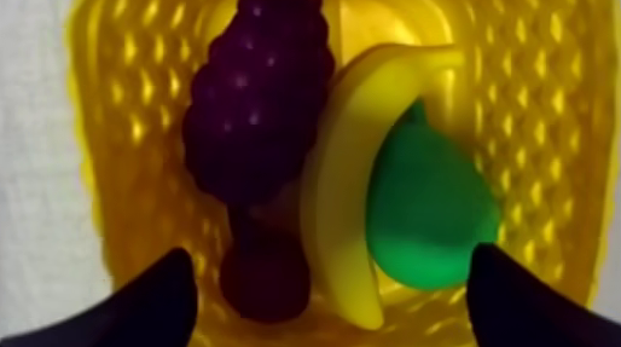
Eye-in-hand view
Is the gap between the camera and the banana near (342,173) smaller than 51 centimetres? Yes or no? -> Yes.
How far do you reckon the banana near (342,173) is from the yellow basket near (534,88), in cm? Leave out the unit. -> 9.2
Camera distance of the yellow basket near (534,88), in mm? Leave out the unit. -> 182
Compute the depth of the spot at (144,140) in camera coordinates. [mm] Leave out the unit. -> 162
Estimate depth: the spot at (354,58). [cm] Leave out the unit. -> 22.2
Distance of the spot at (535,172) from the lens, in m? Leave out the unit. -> 0.190
